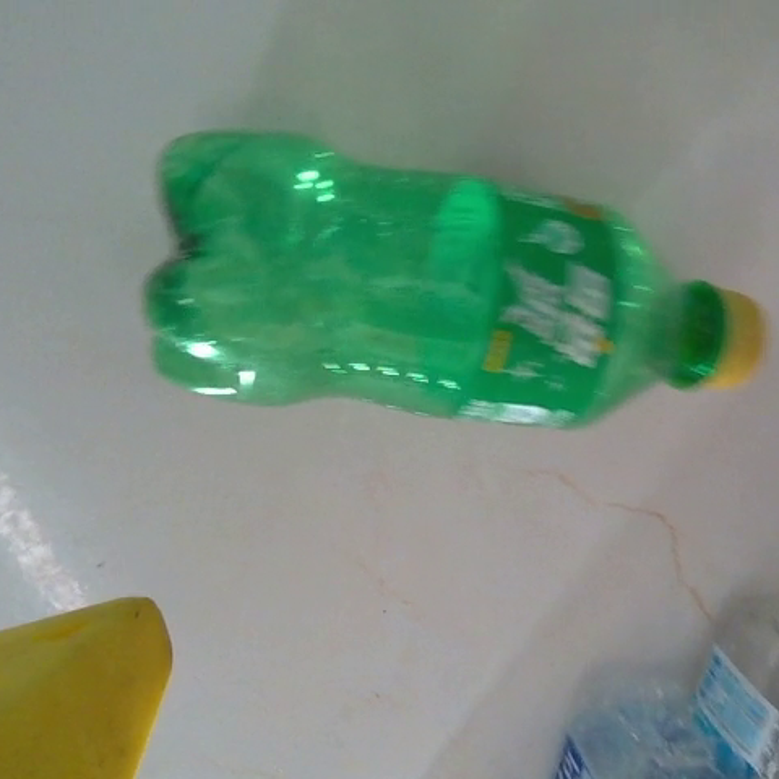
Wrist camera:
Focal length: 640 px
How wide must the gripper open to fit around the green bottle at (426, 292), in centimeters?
5cm
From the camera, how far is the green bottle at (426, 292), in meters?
0.13m
